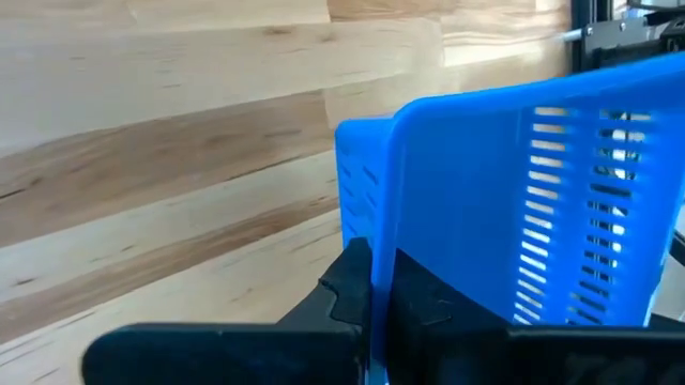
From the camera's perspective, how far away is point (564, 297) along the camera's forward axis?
0.168 meters

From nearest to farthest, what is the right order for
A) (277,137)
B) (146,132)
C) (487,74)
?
(146,132)
(277,137)
(487,74)

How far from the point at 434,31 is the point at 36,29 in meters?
0.277

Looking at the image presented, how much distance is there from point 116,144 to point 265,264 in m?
0.115

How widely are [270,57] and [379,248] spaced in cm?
19.0

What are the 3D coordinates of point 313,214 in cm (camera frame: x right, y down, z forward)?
(-2.4, 1.4, 25.7)

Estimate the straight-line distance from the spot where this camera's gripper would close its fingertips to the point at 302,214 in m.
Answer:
0.148

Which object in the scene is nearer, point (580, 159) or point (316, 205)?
point (580, 159)

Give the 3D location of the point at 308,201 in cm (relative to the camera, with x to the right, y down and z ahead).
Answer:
(-2.6, 0.4, 25.3)

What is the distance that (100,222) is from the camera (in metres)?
0.182

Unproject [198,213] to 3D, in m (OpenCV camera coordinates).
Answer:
(-0.089, 0.011, 0.210)

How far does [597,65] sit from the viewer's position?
1.462 feet

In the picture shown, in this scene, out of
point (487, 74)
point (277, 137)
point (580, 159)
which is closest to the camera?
point (580, 159)

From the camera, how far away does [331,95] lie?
25.5cm

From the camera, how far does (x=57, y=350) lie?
17.8 centimetres

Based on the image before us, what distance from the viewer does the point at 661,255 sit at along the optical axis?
0.449 ft

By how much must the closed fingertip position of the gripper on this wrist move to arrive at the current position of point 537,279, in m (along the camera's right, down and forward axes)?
(0.090, 0.024, 0.069)

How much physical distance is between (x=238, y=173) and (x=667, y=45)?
498mm

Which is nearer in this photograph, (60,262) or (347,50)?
(60,262)

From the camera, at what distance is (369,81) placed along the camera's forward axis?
273 millimetres

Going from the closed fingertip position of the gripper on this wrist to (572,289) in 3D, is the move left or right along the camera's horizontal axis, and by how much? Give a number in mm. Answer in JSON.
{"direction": "right", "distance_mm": 99}

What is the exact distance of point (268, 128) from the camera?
0.230 m

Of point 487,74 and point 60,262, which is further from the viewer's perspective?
point 487,74

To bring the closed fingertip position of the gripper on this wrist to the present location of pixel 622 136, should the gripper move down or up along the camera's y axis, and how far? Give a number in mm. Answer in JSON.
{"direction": "up", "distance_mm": 44}

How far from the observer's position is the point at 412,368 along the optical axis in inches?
2.60

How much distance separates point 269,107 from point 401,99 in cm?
12.0

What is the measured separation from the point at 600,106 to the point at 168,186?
221mm
